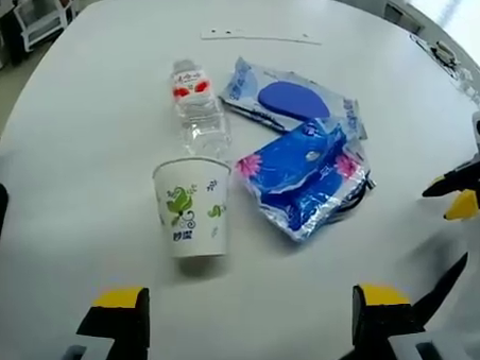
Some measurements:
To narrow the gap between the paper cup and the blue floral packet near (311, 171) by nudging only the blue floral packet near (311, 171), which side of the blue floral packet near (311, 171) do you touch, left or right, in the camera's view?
right
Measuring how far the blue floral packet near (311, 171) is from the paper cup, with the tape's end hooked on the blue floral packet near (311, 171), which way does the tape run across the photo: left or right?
left
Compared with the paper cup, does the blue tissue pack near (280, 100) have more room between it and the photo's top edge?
no
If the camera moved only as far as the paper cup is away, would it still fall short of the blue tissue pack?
yes
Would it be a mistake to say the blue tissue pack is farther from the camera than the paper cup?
no
